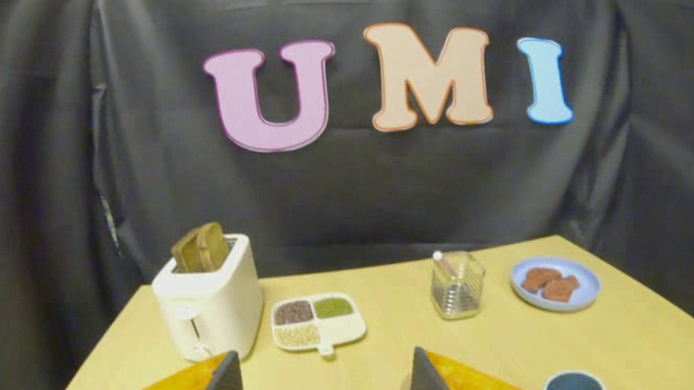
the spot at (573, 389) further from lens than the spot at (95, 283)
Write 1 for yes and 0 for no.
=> 0
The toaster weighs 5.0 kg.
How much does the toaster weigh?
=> The toaster weighs 5.0 kg.
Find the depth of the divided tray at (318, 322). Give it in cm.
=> 52.8 centimetres.
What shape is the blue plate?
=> Round
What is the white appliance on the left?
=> A toaster
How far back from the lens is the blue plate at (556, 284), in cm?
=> 55.8 centimetres.
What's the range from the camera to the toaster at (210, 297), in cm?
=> 39.9 centimetres.
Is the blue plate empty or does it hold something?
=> The blue plate holds some brown pieces.
